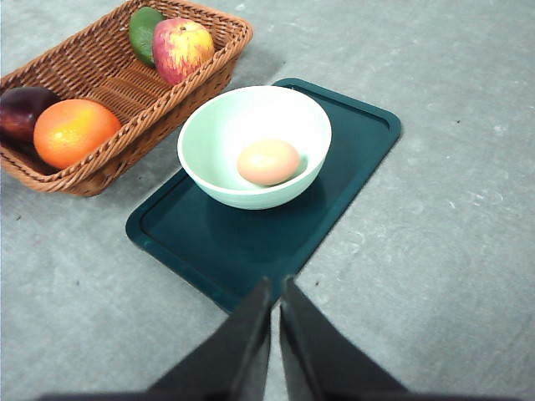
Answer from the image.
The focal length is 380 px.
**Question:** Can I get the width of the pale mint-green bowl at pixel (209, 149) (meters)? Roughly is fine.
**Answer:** Approx. 0.13 meters.

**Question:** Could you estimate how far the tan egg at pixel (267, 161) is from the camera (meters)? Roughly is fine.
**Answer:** Approx. 0.33 meters.

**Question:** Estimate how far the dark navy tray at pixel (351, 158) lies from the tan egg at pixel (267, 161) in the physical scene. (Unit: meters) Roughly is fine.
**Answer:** Approx. 0.10 meters.

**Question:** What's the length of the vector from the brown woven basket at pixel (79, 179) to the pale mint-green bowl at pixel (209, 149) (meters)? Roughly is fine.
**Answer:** Approx. 0.11 meters.

